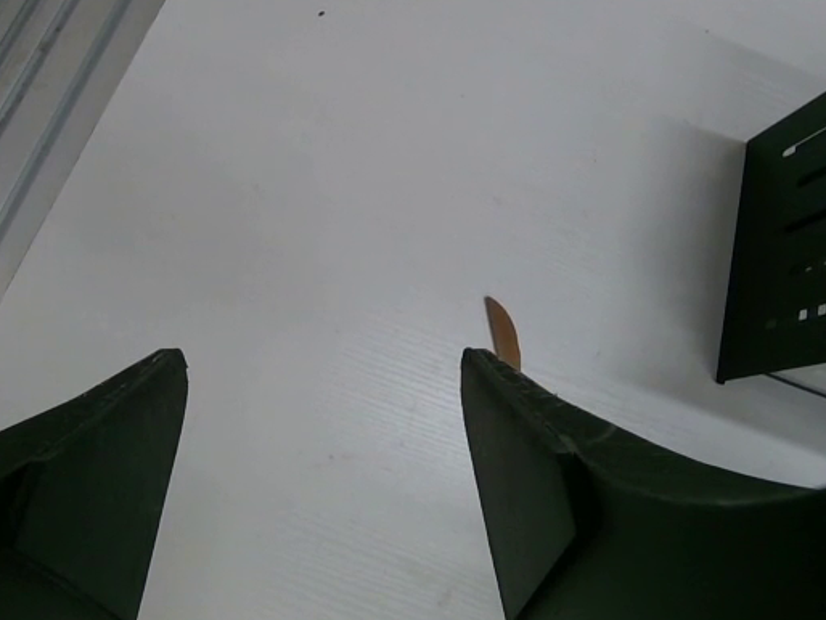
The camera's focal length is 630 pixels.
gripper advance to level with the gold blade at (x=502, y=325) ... 145 millimetres
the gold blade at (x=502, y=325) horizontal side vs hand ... right
